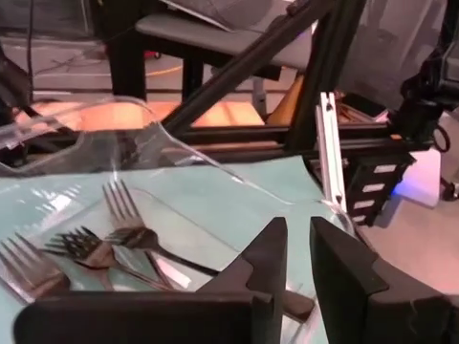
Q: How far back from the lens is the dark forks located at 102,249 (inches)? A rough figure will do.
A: 11 in.
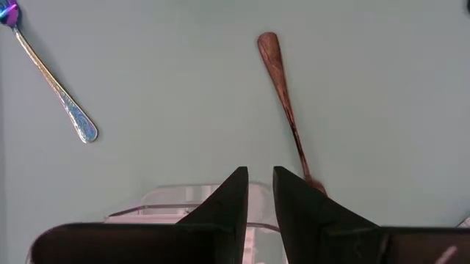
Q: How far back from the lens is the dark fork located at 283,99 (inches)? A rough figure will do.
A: 8 in.
